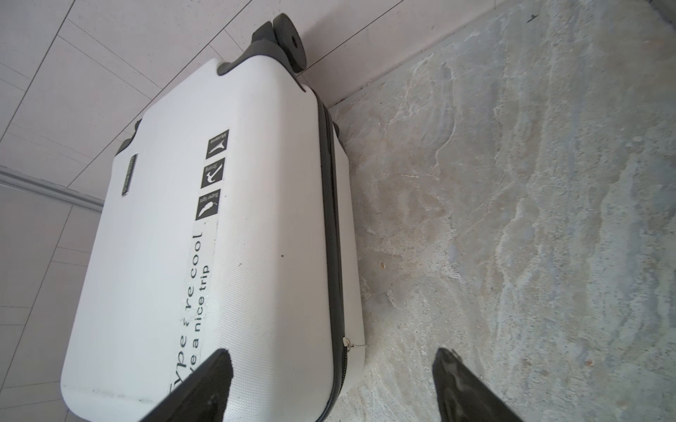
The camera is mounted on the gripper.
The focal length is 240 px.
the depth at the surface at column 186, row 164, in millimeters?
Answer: Approximately 230 mm.
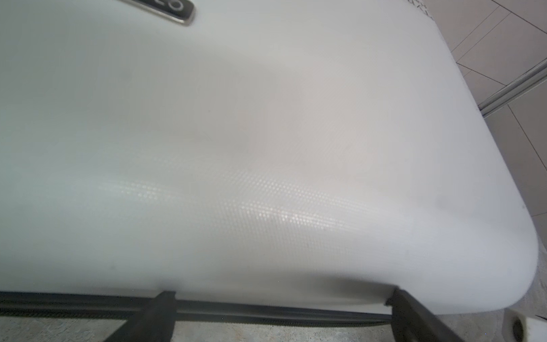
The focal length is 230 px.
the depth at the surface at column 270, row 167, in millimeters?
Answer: Approximately 82 mm.
